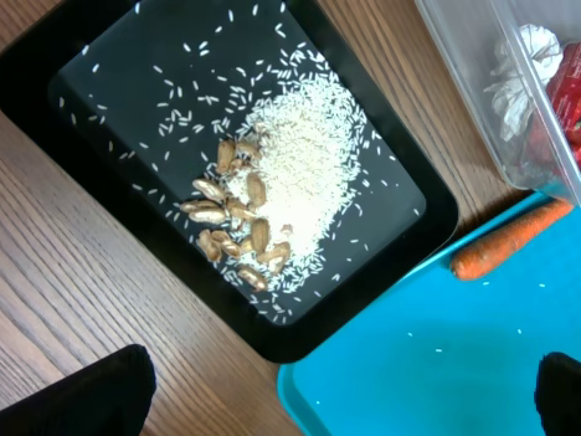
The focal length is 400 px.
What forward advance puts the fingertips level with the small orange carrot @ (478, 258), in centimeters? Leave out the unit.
21.1
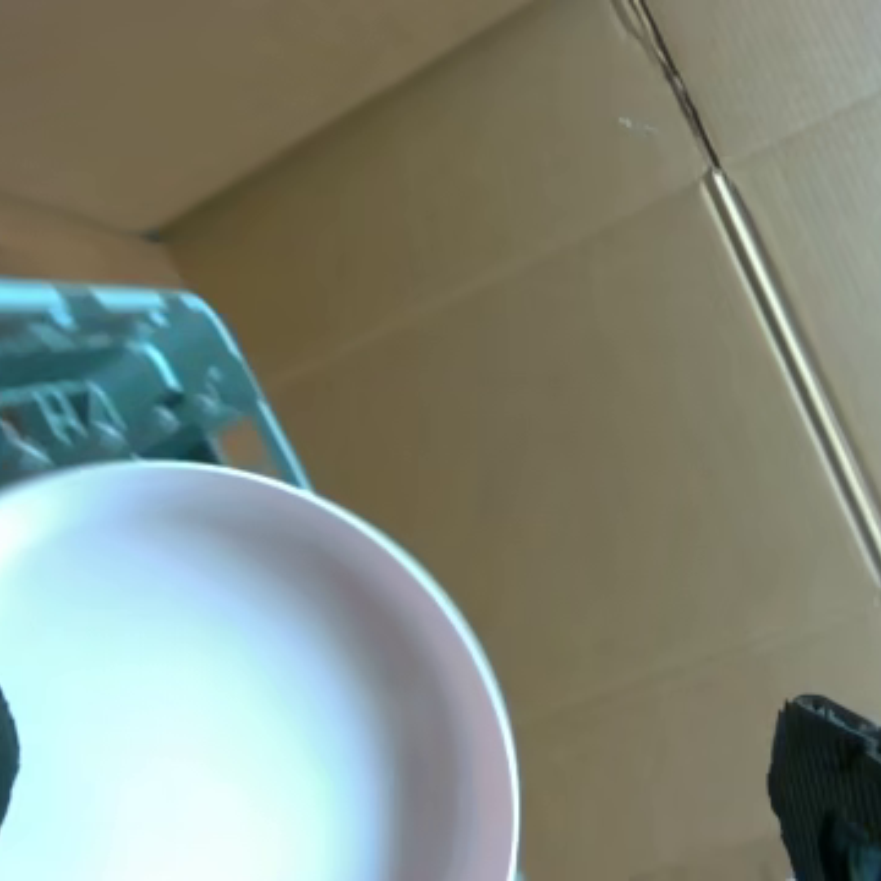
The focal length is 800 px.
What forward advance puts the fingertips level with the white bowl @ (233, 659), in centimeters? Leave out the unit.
14.3
